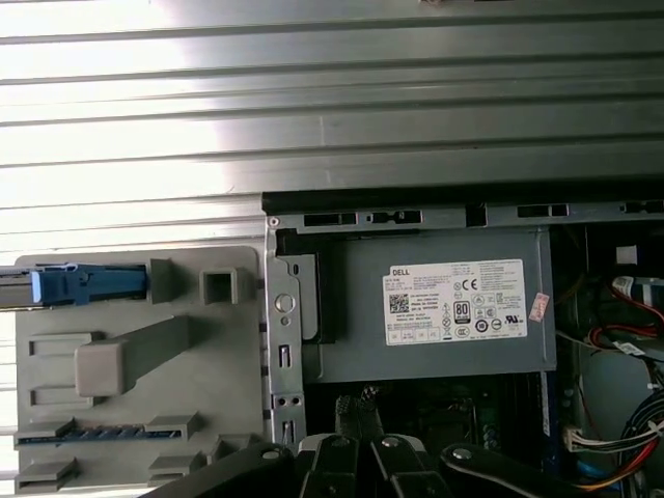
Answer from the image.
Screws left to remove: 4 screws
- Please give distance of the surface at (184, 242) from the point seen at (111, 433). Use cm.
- 17.5 centimetres
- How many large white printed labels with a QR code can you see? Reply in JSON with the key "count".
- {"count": 1}
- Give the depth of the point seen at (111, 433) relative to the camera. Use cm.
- 34.7 centimetres
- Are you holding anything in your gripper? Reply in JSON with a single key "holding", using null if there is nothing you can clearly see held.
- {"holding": null}
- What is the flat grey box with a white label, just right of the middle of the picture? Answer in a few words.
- A computer power supply
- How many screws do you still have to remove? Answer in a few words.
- 4 screws
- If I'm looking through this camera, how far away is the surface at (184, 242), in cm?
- 37.6 centimetres
